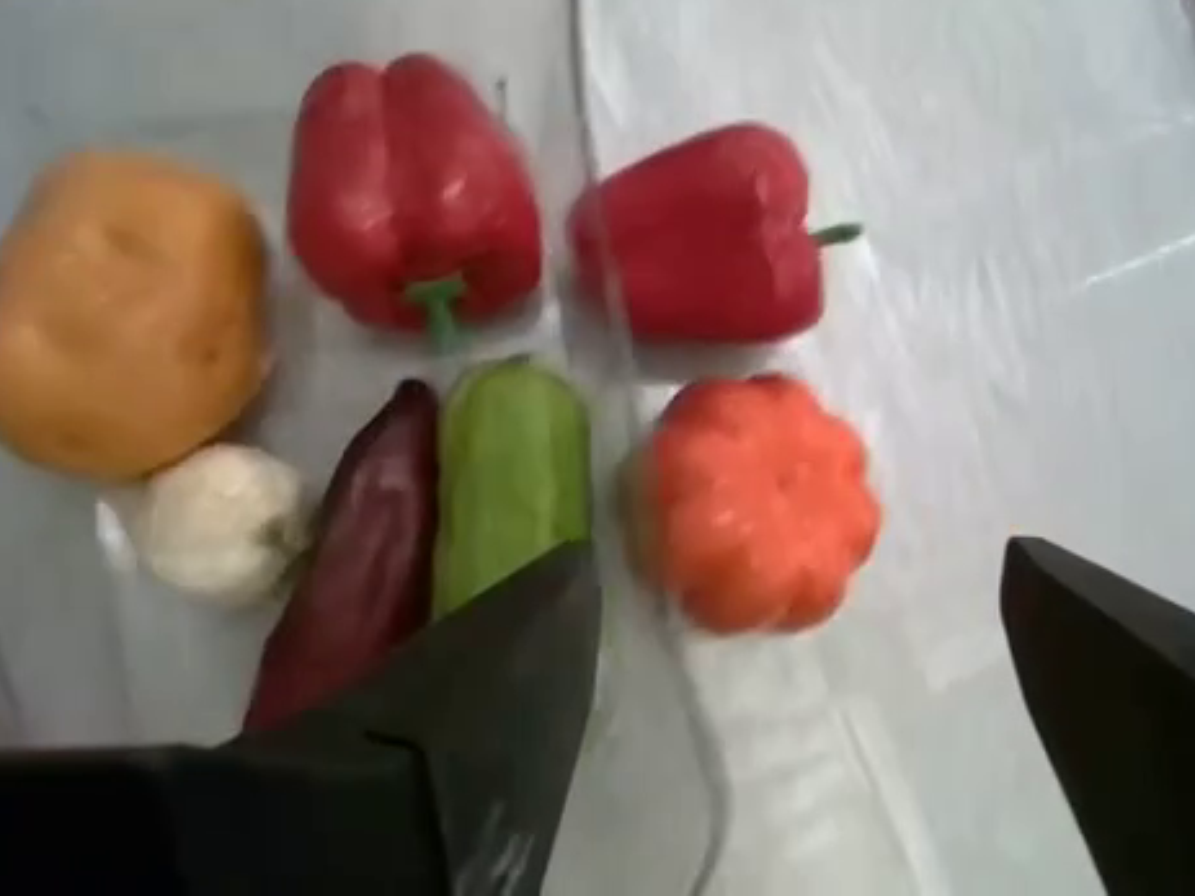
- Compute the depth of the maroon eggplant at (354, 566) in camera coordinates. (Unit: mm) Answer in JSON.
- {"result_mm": 234}
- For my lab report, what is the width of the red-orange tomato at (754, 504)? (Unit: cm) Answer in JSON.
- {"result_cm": 7.1}
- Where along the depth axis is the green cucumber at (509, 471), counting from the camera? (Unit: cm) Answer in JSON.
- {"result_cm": 23.9}
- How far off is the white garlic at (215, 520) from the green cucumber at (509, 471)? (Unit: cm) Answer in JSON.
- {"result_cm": 7.9}
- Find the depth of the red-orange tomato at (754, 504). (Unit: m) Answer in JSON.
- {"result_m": 0.232}
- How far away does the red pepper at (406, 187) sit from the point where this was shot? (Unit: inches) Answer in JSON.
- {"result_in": 8.8}
